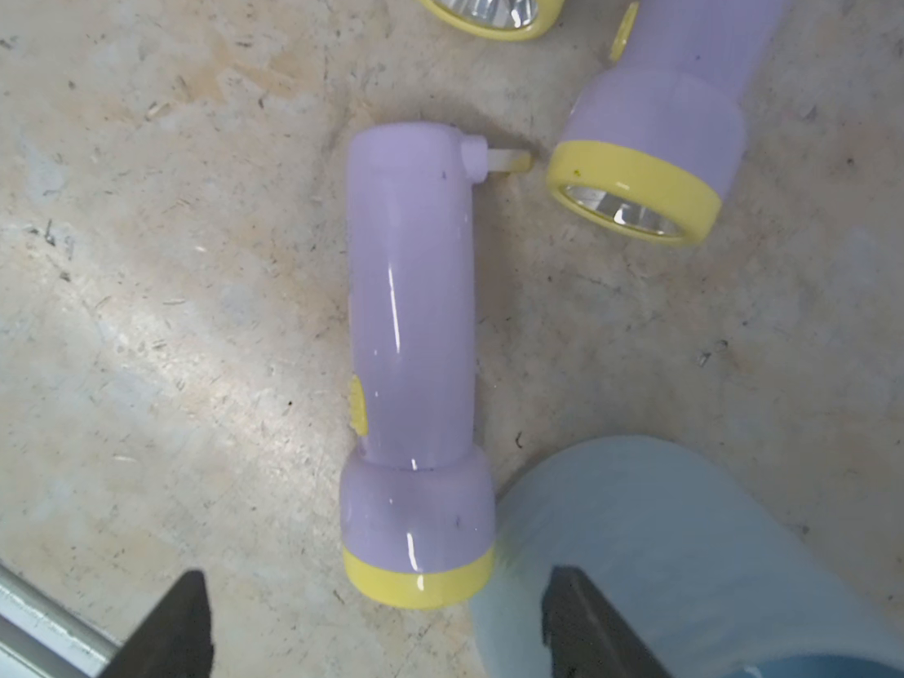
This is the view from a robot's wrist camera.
- jaw tips to the lilac flashlight @ (x=414, y=476) forward along the approach axis: 45 mm
- side shift to align with the lilac flashlight @ (x=414, y=476): Right: 7 mm
